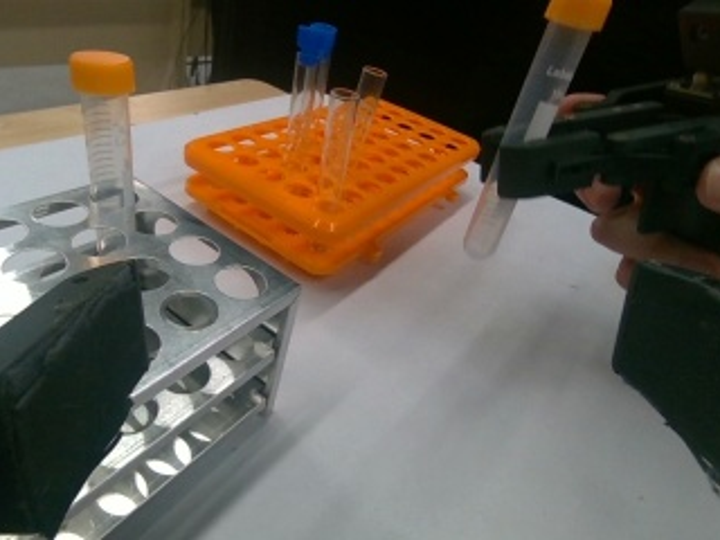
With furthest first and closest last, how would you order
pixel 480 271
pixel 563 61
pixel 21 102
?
pixel 21 102 → pixel 480 271 → pixel 563 61

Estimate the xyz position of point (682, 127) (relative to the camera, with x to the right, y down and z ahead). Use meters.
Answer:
(0.127, -0.056, 0.200)

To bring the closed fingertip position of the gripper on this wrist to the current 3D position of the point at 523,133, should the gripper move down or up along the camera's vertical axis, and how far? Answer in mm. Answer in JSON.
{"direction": "up", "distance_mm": 58}

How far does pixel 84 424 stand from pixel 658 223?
23.5 centimetres

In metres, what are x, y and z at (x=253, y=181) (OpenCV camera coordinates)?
(-0.064, -0.053, 0.287)

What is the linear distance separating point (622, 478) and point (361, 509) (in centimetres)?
13.6

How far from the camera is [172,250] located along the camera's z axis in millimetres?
177

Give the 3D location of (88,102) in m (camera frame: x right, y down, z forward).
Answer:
(-0.095, -0.059, 0.165)

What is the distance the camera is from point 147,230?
0.19 meters

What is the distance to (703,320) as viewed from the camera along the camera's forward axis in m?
0.08

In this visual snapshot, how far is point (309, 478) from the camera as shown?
0.20m

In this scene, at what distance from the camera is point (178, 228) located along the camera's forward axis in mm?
188

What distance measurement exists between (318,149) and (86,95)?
19.8 cm

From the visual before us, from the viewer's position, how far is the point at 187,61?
172.0cm

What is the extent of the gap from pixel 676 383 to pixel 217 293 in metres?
0.13

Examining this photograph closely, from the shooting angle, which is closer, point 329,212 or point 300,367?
point 300,367

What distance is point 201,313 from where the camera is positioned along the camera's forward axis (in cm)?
15.9

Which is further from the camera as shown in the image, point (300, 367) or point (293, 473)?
point (300, 367)

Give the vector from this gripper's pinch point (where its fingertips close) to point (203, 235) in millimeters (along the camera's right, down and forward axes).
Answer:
(-64, -16, 77)

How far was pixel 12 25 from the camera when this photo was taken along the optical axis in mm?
1287

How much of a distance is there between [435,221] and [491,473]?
0.748ft

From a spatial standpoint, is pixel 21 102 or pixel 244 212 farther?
pixel 21 102

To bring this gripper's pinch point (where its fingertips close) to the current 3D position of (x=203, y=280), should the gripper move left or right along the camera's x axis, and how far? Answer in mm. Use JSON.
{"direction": "left", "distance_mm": 57}

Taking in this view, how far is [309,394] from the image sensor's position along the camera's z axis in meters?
0.23

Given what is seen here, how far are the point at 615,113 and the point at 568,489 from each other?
0.571 feet

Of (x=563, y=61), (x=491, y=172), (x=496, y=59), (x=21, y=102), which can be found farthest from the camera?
(x=21, y=102)

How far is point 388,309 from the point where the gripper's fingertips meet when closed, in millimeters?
194
